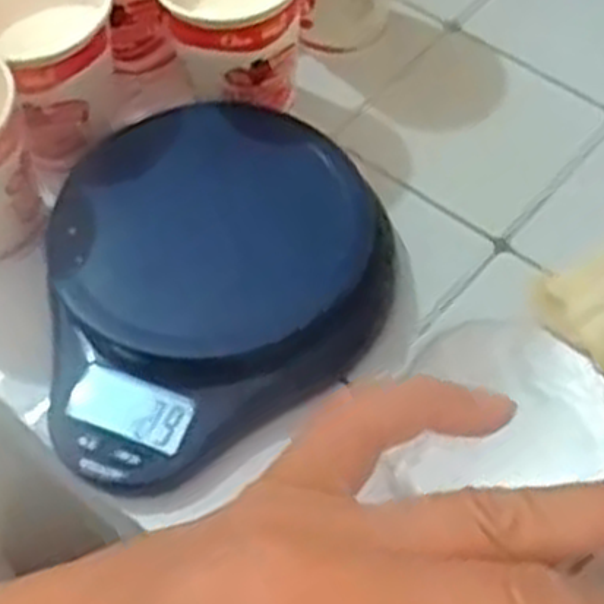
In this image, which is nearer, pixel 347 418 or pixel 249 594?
pixel 249 594

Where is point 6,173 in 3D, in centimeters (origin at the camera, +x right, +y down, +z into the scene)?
(-12.4, -5.4, 47.4)

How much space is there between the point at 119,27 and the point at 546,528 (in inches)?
14.70

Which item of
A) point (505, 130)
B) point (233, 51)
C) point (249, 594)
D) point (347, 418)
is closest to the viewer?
point (249, 594)

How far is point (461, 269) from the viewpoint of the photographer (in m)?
0.51

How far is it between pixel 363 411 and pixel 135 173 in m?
0.27

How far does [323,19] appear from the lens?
57.3 centimetres

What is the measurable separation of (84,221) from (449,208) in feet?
0.55

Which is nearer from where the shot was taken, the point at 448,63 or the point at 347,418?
the point at 347,418

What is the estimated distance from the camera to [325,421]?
260mm

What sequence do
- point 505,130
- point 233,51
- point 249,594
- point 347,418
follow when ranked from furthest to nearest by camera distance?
point 505,130 > point 233,51 > point 347,418 > point 249,594

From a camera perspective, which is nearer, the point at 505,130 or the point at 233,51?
the point at 233,51

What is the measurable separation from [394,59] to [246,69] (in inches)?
4.10

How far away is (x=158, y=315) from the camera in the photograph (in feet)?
1.54

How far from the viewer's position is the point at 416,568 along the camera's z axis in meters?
0.23

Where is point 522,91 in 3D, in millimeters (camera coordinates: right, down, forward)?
(110, -105, 566)

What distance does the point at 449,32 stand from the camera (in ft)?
1.94

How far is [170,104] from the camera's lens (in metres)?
0.53

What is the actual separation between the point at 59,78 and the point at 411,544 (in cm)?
32.0

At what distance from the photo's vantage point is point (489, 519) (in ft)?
0.80

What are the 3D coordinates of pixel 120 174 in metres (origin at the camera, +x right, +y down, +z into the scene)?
(-0.080, -0.056, 0.498)

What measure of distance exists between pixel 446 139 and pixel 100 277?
0.19 meters

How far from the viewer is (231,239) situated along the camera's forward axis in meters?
0.49
